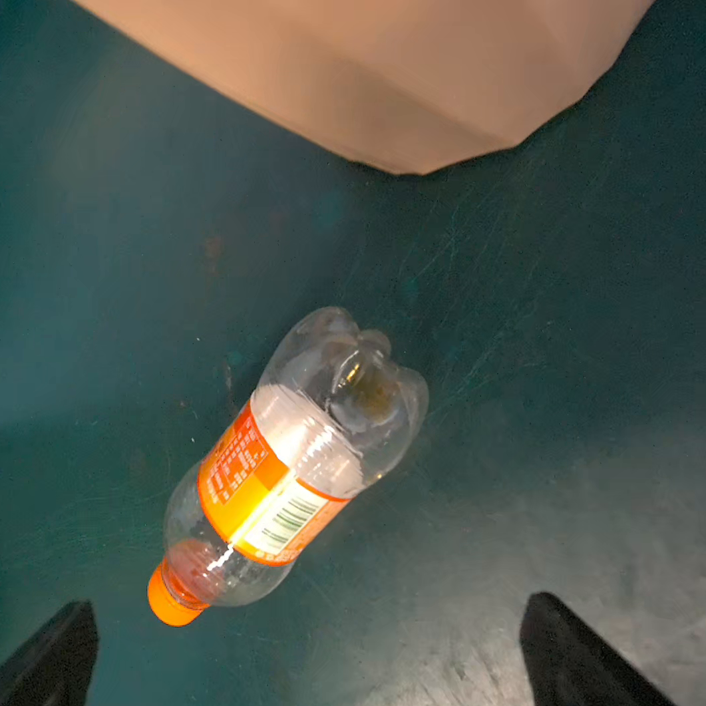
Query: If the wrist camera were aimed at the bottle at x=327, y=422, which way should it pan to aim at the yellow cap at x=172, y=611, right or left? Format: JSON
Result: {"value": "left"}
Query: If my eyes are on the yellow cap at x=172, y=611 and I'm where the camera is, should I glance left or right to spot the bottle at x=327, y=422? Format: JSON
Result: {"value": "right"}
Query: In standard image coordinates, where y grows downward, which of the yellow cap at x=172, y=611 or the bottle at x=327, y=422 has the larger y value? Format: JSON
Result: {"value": "the yellow cap"}
